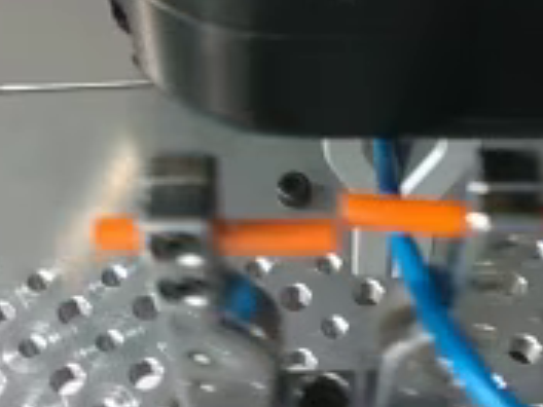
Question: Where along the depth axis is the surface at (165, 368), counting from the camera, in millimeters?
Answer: ~247 mm

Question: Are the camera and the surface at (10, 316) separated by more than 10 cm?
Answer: yes

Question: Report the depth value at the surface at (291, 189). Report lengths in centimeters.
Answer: ~27.6 cm

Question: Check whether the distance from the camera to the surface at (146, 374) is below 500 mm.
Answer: yes

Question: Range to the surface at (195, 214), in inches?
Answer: ~2.9 in

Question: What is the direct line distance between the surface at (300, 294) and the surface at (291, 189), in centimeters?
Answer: ~3.4 cm

